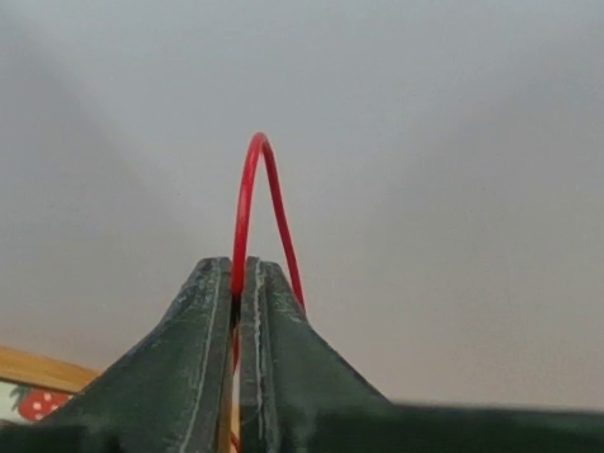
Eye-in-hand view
lens-to-point at (15, 206) distance (m):
0.790
camera depth of the point at (363, 226) (m):
0.660
sensor-to-point at (57, 3) distance (m):
0.627
